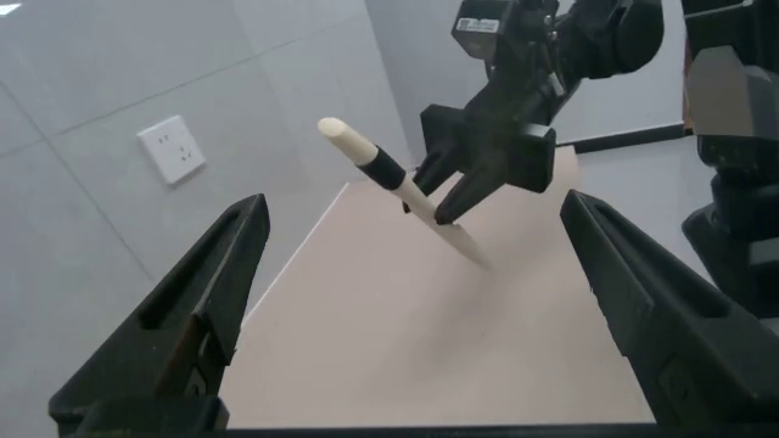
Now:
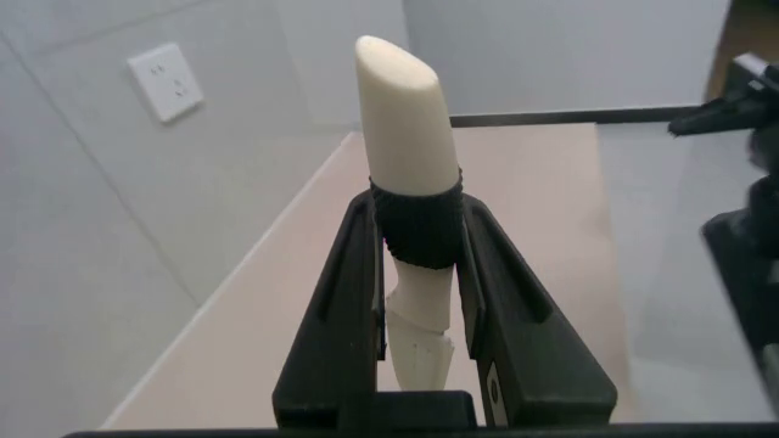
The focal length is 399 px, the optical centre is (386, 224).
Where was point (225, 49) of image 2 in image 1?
[224, 117]
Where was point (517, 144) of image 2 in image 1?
hidden
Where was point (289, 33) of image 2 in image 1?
[282, 100]
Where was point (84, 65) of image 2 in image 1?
[99, 138]
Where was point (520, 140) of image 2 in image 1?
hidden
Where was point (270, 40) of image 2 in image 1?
[265, 107]
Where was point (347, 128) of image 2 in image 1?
[343, 181]
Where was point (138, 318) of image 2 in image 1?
hidden
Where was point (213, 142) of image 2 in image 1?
[216, 201]
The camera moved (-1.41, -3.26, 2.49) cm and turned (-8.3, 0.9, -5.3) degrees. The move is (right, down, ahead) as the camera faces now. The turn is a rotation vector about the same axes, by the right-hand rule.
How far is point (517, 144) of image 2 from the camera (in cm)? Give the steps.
Match in image 1: hidden, so can't triangulate
Depth by eye ≈ 87.6 cm
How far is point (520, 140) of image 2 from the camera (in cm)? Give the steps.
Match in image 1: hidden, so can't triangulate
Depth by eye ≈ 88.3 cm
